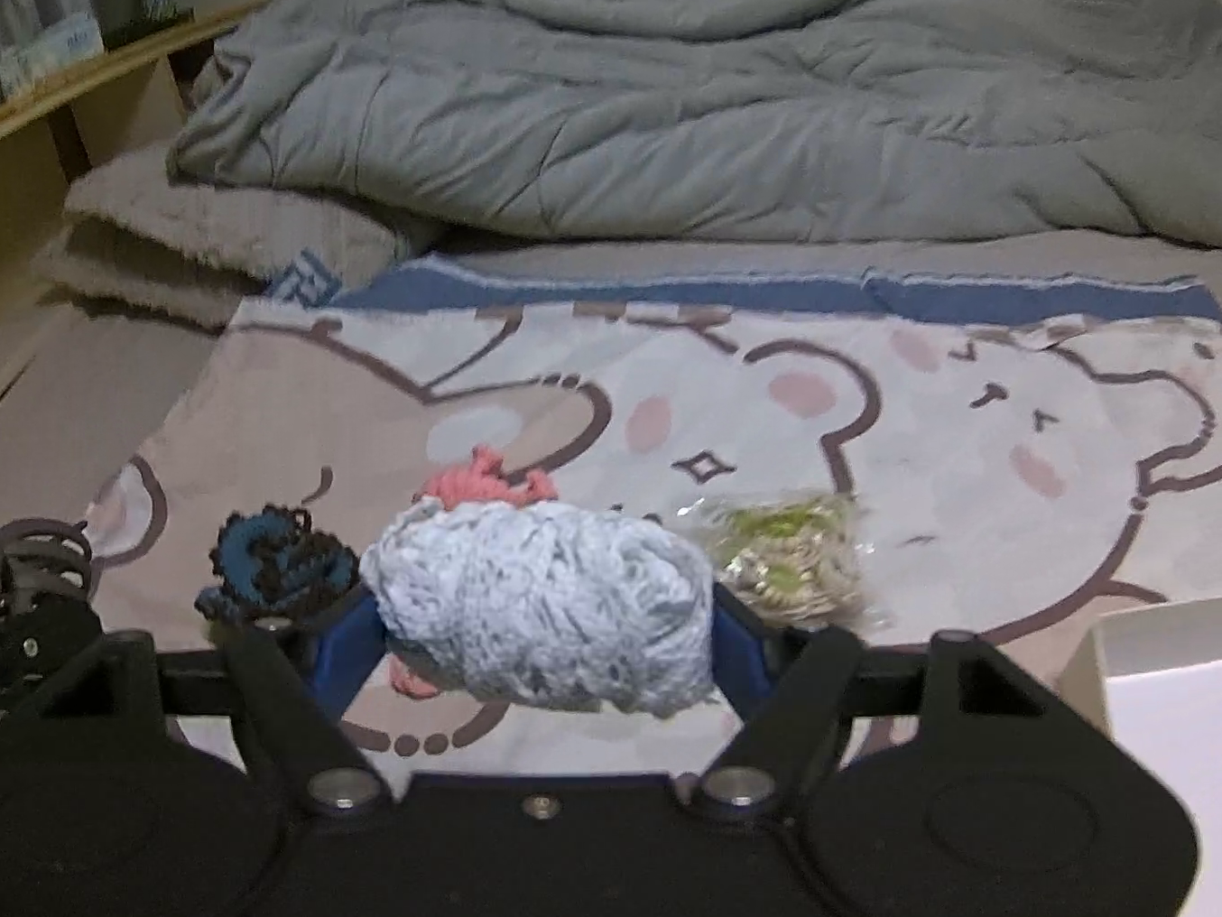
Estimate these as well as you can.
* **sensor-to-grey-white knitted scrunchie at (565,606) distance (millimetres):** 113
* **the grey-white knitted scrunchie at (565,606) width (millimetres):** 39
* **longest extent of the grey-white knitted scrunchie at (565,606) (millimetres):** 62
